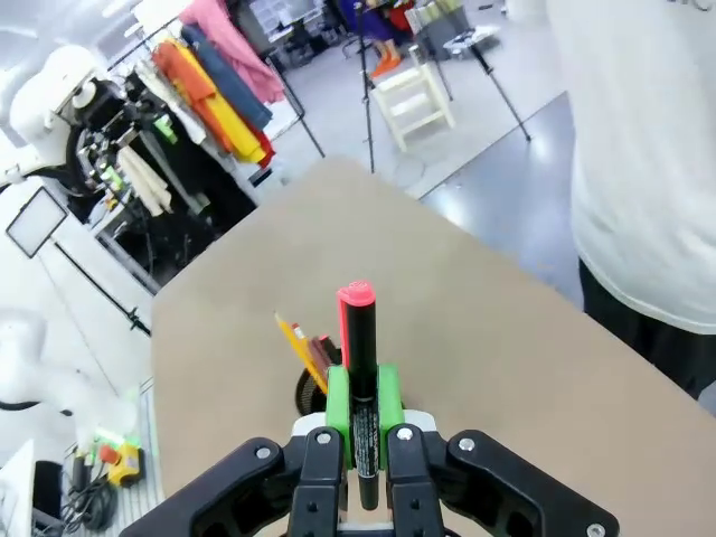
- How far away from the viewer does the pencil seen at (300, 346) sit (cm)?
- 41.7 centimetres
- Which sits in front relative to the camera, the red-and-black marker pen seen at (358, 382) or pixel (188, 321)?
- the red-and-black marker pen seen at (358, 382)
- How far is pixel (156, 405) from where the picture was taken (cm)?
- 66.6 centimetres
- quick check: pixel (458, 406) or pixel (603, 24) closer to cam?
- pixel (603, 24)
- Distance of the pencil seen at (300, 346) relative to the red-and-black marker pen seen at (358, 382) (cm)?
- 29.2 centimetres
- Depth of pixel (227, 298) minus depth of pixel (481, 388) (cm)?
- 36.3 centimetres
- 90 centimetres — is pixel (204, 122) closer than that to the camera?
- no
